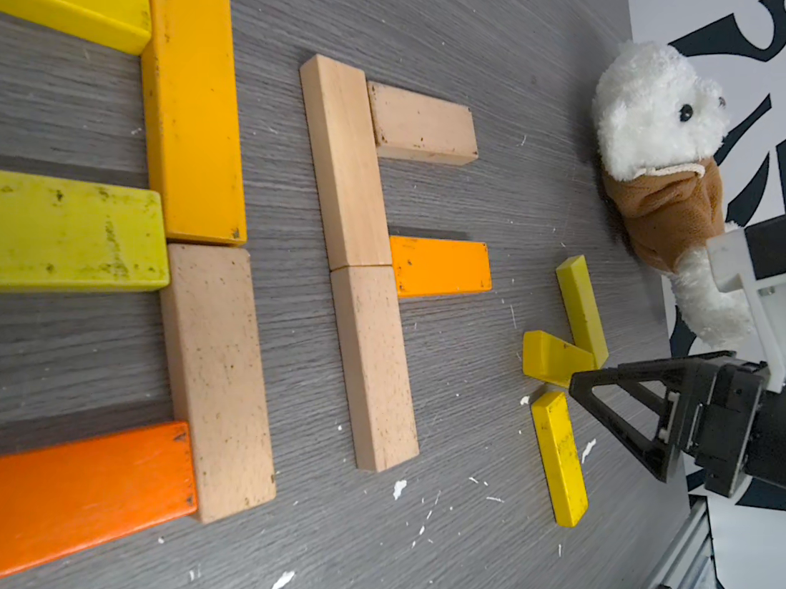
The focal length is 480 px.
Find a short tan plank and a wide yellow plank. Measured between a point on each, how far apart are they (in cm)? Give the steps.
Short tan plank: pixel (206, 299), depth ≈ 16.7 cm
Wide yellow plank: pixel (187, 57), depth ≈ 16.9 cm
Gap in the image plane ≈ 8.0 cm
Depth gap = 16.9 - 16.7 = 0.2 cm
Total distance = √(gap in the image plane² + depth gap²) = √(8.0² + 0.2²) = 8.0 cm
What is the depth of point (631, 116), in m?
0.426
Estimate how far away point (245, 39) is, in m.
0.204
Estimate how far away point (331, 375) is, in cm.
22.5
